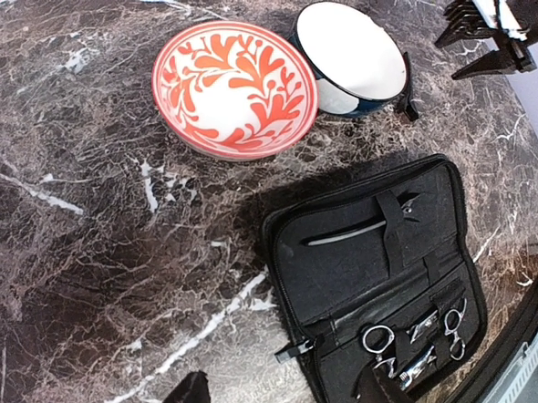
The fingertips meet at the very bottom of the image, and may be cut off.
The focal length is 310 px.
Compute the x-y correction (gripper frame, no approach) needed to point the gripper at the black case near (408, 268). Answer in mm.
Right: 116 millimetres, down: 62 millimetres
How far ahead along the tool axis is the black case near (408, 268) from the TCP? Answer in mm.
About 165 millimetres
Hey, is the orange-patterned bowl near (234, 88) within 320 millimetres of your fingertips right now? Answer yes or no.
Yes
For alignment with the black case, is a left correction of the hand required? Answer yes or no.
No
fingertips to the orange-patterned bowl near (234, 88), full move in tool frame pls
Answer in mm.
Left: 39 millimetres, up: 88 millimetres, forward: 197 millimetres
